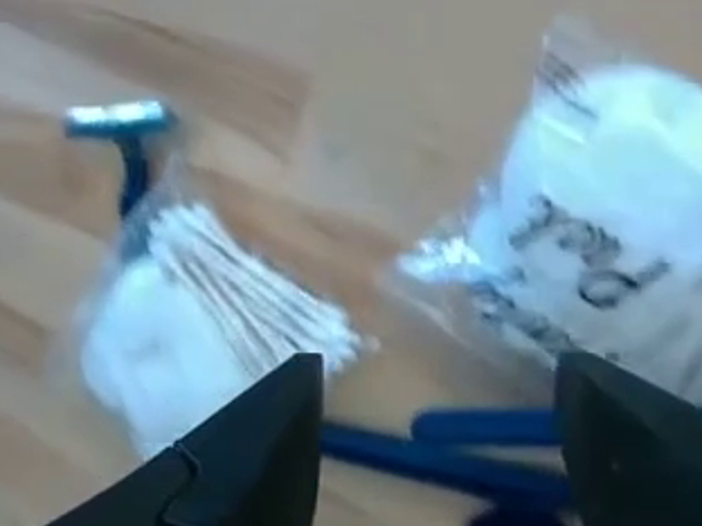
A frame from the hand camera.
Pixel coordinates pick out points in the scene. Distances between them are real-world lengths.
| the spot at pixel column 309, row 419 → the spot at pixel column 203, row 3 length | 214 millimetres |
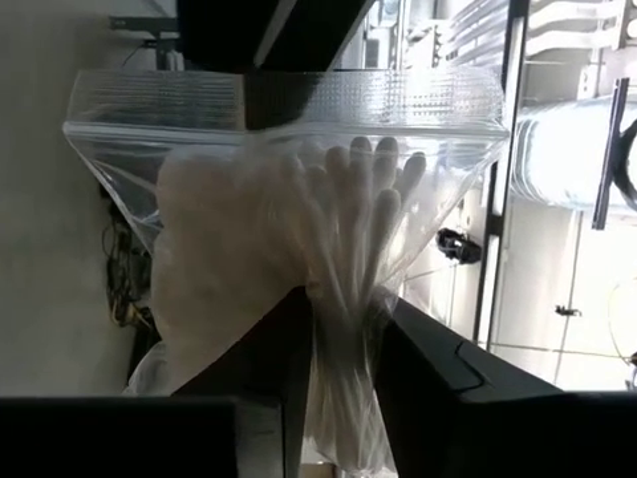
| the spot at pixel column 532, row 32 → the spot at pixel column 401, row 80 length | 3310 millimetres |
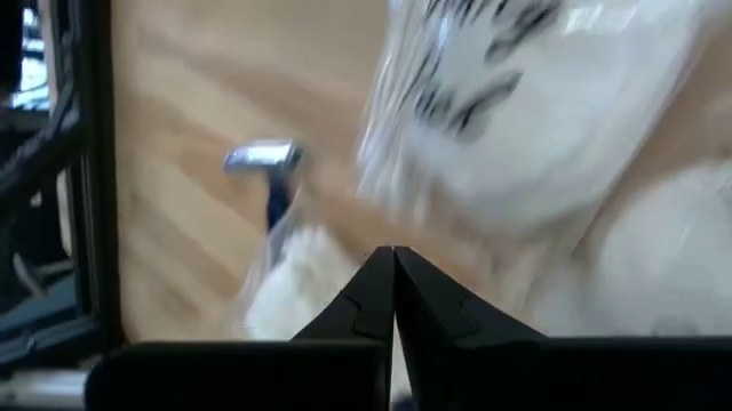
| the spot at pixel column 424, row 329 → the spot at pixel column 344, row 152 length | 100 millimetres |
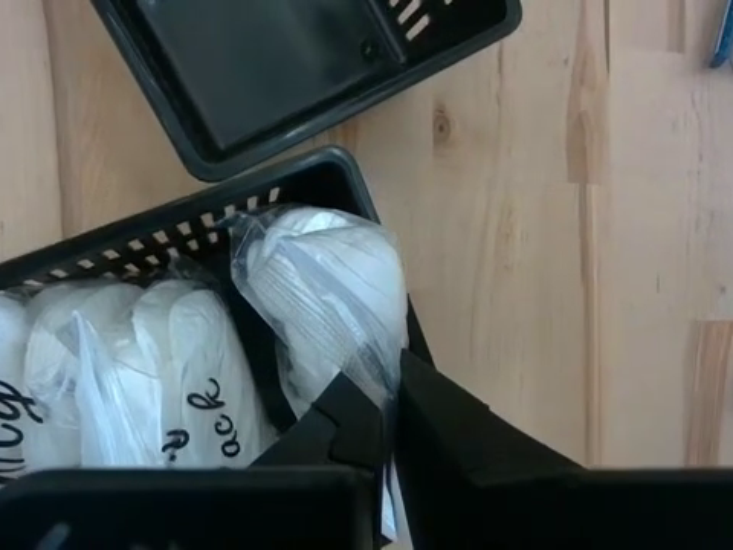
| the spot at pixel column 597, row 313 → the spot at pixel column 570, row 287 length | 19 millimetres |
